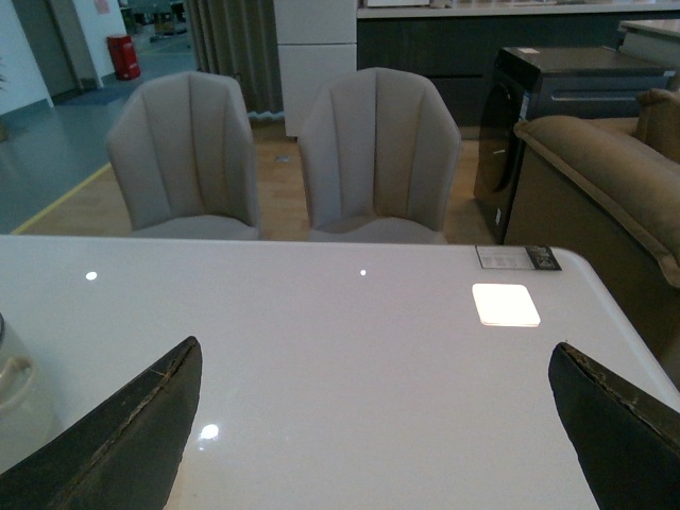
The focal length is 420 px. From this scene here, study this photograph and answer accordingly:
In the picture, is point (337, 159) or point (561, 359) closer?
point (561, 359)

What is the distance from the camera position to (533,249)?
79.5cm

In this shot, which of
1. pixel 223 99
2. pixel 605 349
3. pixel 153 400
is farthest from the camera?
pixel 223 99

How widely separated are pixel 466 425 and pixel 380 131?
928mm

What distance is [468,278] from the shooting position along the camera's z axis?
0.723 m

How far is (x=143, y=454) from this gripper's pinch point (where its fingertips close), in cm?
5.1

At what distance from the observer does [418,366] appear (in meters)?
0.564

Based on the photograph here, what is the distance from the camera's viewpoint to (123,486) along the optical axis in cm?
7.0

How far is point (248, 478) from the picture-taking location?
0.436 m

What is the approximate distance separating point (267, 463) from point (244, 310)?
26.5 centimetres

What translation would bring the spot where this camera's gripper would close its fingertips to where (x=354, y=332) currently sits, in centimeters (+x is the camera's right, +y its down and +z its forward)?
(1.3, 8.3, 52.0)

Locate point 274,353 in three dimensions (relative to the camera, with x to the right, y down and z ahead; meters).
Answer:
(-0.091, 0.129, 0.585)

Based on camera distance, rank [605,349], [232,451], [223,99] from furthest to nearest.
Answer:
[223,99] > [605,349] > [232,451]

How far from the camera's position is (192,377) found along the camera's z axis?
94 millimetres

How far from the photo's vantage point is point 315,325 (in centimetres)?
63.3

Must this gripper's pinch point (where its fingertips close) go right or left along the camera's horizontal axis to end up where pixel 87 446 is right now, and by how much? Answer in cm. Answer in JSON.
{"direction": "left", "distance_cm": 4.8}

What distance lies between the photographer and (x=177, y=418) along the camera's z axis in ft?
0.284

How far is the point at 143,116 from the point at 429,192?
33.64 inches

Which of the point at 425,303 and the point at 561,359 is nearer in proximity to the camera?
the point at 561,359

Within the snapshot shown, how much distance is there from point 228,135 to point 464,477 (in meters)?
1.074

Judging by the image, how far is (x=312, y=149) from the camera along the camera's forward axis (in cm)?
118.3

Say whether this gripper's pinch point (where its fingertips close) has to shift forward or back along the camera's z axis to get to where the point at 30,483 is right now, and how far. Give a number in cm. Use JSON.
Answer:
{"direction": "back", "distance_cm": 4.1}

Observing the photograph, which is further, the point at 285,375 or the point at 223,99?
the point at 223,99

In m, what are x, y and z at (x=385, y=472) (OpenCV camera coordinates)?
(0.047, 0.223, 0.443)

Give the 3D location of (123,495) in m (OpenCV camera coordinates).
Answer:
(-0.036, 0.040, 0.070)

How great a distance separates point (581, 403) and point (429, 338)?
0.533m

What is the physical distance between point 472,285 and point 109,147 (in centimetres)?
107.3
